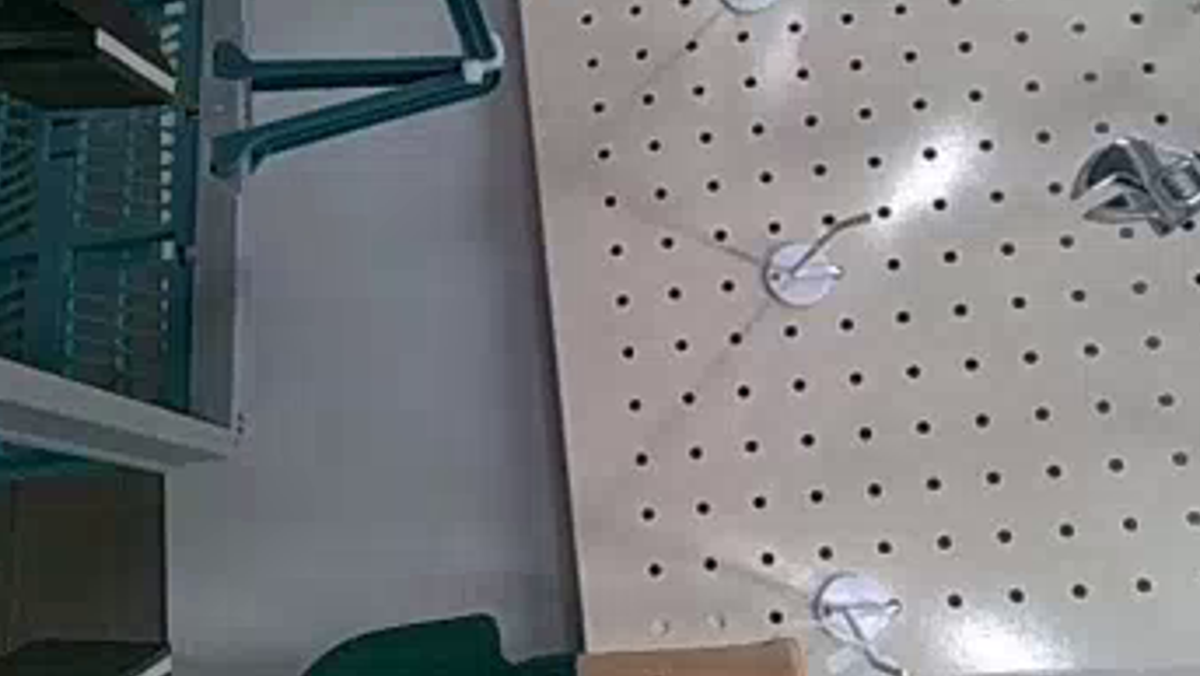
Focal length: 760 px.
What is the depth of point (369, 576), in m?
0.448
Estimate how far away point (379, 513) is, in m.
0.453
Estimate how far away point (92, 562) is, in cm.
42.8
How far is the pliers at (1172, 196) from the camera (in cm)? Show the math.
Real span ≈ 3.4 cm
Edges: (1170, 234), (1176, 150)
Apparent span = √((1176 - 1170)² + (234 - 150)²) = 84 px
Distance from the camera = focal length × real span / apparent span = 760 × 3.4 / 84 = 30.8 cm
